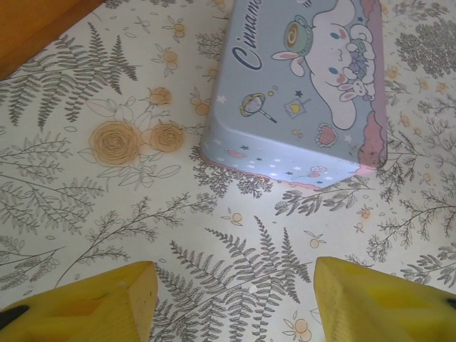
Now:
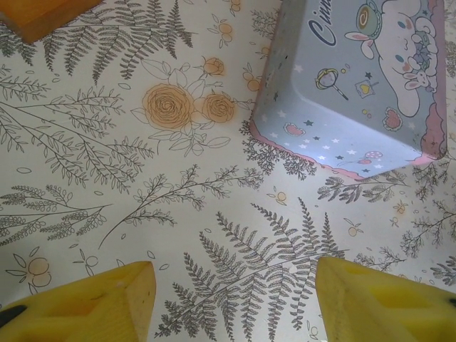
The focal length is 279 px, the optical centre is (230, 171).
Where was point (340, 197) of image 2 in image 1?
[299, 210]
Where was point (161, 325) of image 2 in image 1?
out of view
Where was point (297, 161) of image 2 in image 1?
[251, 179]
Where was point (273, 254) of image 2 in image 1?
[231, 276]
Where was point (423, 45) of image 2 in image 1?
[359, 53]
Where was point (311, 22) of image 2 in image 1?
[234, 49]
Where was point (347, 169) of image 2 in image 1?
[302, 182]
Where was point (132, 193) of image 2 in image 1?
[84, 233]
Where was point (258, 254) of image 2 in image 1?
[215, 278]
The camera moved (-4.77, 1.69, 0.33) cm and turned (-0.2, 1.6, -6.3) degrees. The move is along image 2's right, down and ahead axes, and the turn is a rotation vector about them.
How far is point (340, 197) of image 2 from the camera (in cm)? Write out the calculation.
Same point in image 1: (299, 210)
Lens distortion: small
Corrected for the turn = (299, 210) rotated by (0.2, -1.6, 6.3) degrees = (286, 216)
Disparity in x = 286 − 340 = -54 px
Pixels from centre = 286 − 230 = 56 px
Depth = (focal length × move right − pixels from centre × move ahead) ÷ disparity = (279 × (-4.77) − 56 × 0.33) ÷ (-54) = (-1330.83 − 18.48) ÷ (-54) = -1349.31 ÷ (-54) = 25.0 cm
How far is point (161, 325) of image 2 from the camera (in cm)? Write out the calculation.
Same point in image 1: out of view, so can't triangulate
Depth ≈ 17.9 cm
